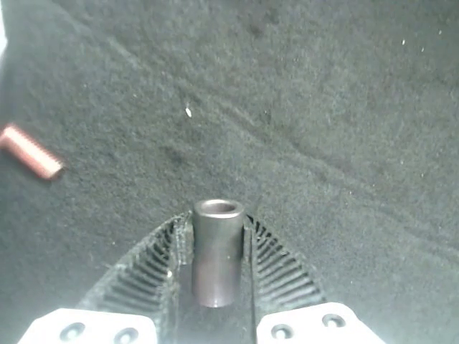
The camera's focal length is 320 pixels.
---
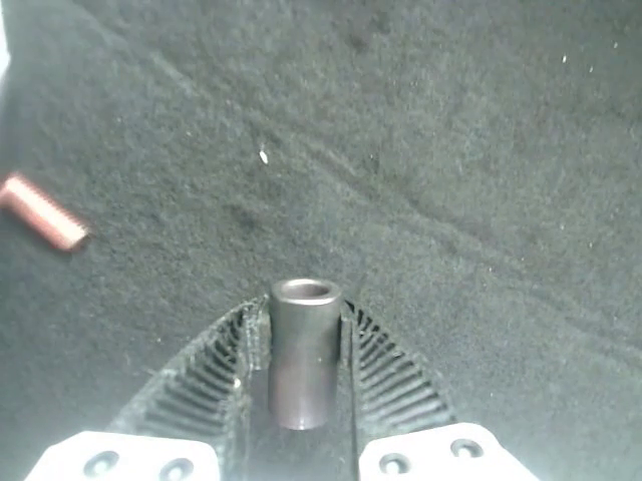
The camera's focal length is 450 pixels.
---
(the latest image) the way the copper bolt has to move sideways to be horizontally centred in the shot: right.
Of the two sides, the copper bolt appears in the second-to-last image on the left.
